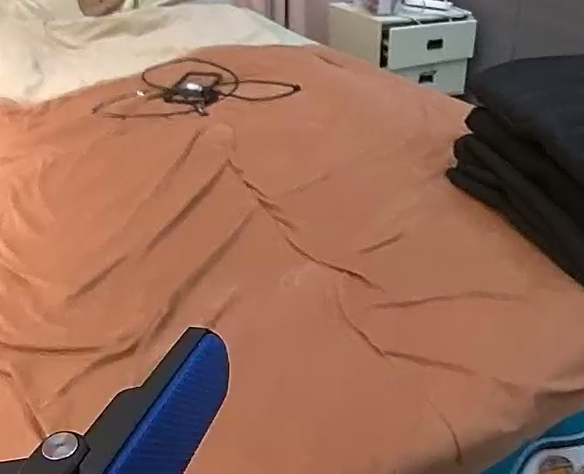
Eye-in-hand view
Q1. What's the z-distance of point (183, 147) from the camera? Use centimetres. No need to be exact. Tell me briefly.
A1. From where the picture was taken, point (183, 147) is about 83 centimeters away.

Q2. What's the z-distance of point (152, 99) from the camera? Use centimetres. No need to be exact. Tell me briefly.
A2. From where the picture was taken, point (152, 99) is about 100 centimeters away.

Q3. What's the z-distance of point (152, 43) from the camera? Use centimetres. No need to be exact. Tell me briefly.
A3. From where the picture was taken, point (152, 43) is about 136 centimeters away.

